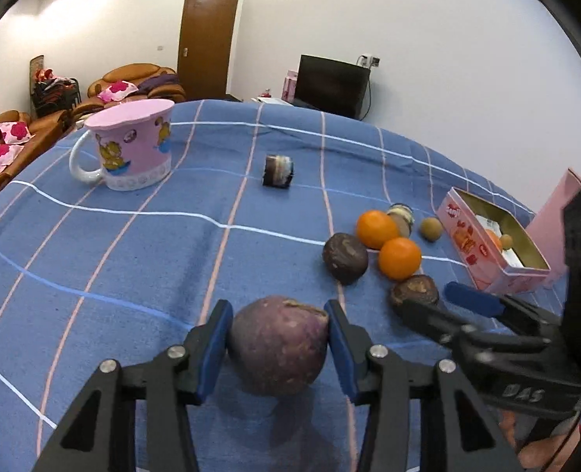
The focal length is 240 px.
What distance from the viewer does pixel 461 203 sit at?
251 mm

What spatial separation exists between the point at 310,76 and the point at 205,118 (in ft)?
5.785

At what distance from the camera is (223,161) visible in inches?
10.82

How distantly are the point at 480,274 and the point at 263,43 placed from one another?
11.167 feet

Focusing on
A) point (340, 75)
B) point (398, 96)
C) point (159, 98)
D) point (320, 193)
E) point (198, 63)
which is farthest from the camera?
point (198, 63)

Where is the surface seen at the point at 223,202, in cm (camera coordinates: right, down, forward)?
(-6.2, -3.1, 21.7)

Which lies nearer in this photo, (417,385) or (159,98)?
(417,385)

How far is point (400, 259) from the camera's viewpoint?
0.174 m

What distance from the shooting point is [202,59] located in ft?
9.809

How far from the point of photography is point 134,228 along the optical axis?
16.8 cm

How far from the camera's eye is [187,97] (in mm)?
3322

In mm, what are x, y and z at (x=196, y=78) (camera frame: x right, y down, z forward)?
(-1540, -2691, 3178)

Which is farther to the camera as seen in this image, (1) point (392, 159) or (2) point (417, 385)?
(1) point (392, 159)

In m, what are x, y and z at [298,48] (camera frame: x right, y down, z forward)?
(0.117, -1.902, 1.877)

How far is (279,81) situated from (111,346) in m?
2.866

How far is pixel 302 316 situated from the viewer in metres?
0.095

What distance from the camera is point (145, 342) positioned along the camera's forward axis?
10.7 cm

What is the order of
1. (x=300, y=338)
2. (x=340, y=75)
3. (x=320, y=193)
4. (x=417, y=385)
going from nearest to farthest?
(x=417, y=385) → (x=300, y=338) → (x=320, y=193) → (x=340, y=75)

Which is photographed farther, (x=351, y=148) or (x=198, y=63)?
(x=198, y=63)

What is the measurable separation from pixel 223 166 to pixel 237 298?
7.09 inches

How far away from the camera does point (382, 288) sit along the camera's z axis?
18.0cm

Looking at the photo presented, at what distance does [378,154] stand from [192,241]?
0.274 m

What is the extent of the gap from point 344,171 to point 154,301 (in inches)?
10.48
